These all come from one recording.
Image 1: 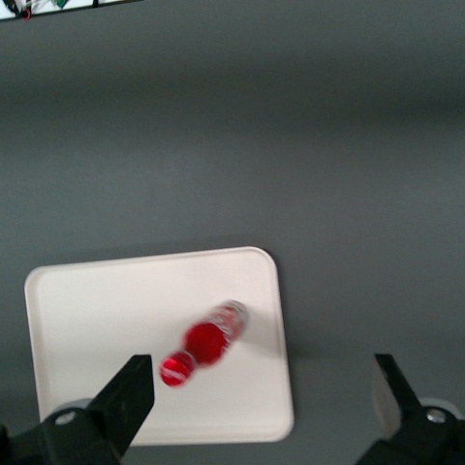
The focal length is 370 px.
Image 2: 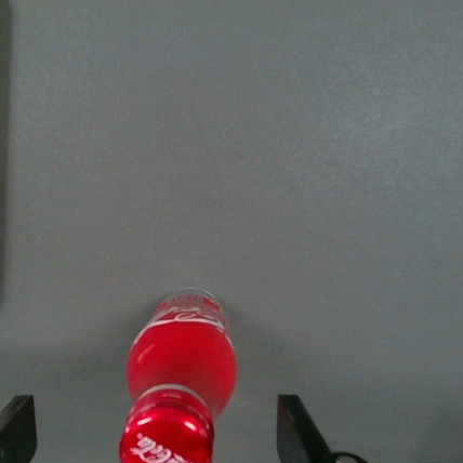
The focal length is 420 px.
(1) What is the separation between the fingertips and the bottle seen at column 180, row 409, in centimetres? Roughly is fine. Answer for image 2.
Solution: 2 cm
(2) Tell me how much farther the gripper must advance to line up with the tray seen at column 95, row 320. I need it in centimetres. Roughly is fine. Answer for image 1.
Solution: 35 cm
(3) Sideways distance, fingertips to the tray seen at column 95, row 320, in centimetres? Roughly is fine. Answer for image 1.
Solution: left: 25 cm
